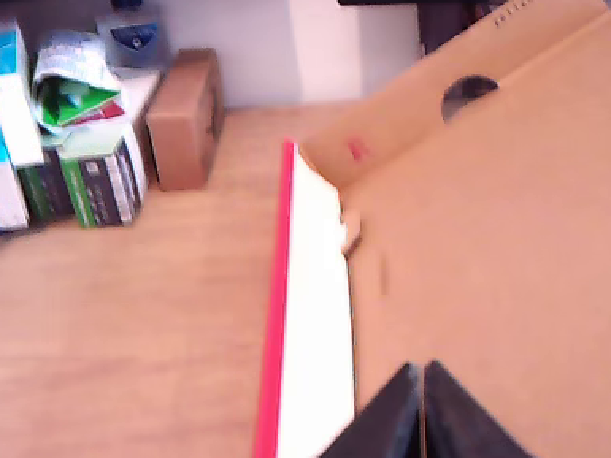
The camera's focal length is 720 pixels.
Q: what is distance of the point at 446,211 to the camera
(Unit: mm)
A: 353 millimeters
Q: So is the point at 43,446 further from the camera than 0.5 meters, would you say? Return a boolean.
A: False
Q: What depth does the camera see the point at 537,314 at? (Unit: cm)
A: 25.9 centimeters
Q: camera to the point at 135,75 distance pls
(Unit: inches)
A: 22.2 inches
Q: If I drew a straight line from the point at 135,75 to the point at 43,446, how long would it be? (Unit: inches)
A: 12.7 inches
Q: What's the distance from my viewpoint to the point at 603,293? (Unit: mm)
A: 243 millimeters
